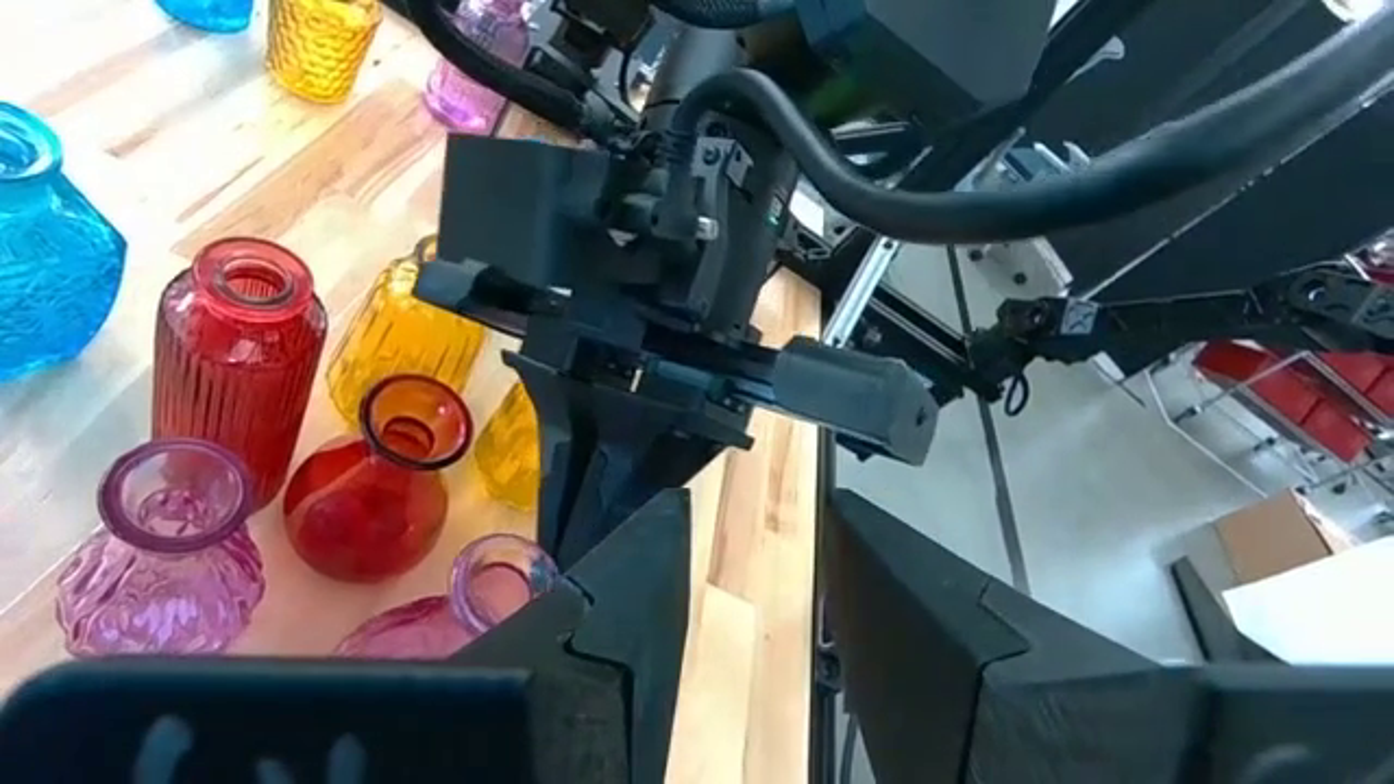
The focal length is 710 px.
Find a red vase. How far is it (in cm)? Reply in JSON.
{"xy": [364, 501], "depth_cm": 29.6}
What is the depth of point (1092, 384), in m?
3.830
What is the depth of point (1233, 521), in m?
3.512
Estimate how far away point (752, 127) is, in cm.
21.5
